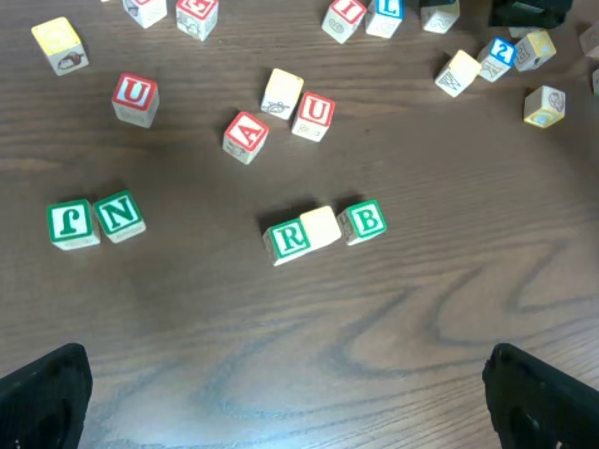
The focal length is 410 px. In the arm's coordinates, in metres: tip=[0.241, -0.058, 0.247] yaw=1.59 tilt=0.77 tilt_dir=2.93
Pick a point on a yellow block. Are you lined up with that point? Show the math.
Yellow block: pixel (53, 33)
Going straight down, the gripper lands at: (215, 350)
Error right in the picture: about -0.151 m
Error up in the picture: about 0.255 m
Picture right, in the arm's axes = (cos(yaw), sin(yaw)) = (cos(1.59), sin(1.59)) = (-0.019, 1.000)
Picture up, in the arm's axes = (-sin(yaw), cos(yaw)) = (-1.000, -0.019)
Move = error right * picture right + error up * picture up = -0.151 * (-0.019, 1.000) + 0.255 * (-1.000, -0.019) = (-0.252, -0.156) m
Target = tip + move = (0.241, -0.058) + (-0.252, -0.156) = (-0.011, -0.214) m
Distance to move = sqrt((-0.252)^2 + (-0.156)^2) = 0.296 m
Lined up (within 0.02 m)? 0.296 >= 0.02, so no
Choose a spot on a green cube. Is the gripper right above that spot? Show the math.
Green cube: pixel (118, 211)
Going straight down, the gripper lands at: (215, 350)
Error right in the picture: about -0.081 m
Error up in the picture: about 0.103 m
Picture right, in the arm's axes = (cos(yaw), sin(yaw)) = (cos(1.59), sin(1.59)) = (-0.019, 1.000)
Picture up, in the arm's axes = (-sin(yaw), cos(yaw)) = (-1.000, -0.019)
Move = error right * picture right + error up * picture up = -0.081 * (-0.019, 1.000) + 0.103 * (-1.000, -0.019) = (-0.101, -0.083) m
Target = tip + move = (0.241, -0.058) + (-0.101, -0.083) = (0.140, -0.141) m
Distance to move = sqrt((-0.101)^2 + (-0.083)^2) = 0.131 m
Lined up (within 0.02 m)? 0.131 >= 0.02, so no
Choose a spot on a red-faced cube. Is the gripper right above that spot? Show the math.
Red-faced cube: pixel (134, 101)
Going straight down, the gripper lands at: (215, 350)
Error right in the picture: about -0.079 m
Error up in the picture: about 0.200 m
Picture right, in the arm's axes = (cos(yaw), sin(yaw)) = (cos(1.59), sin(1.59)) = (-0.019, 1.000)
Picture up, in the arm's axes = (-sin(yaw), cos(yaw)) = (-1.000, -0.019)
Move = error right * picture right + error up * picture up = -0.079 * (-0.019, 1.000) + 0.200 * (-1.000, -0.019) = (-0.198, -0.083) m
Target = tip + move = (0.241, -0.058) + (-0.198, -0.083) = (0.043, -0.141) m
Distance to move = sqrt((-0.198)^2 + (-0.083)^2) = 0.215 m
Lined up (within 0.02 m)? 0.215 >= 0.02, so no
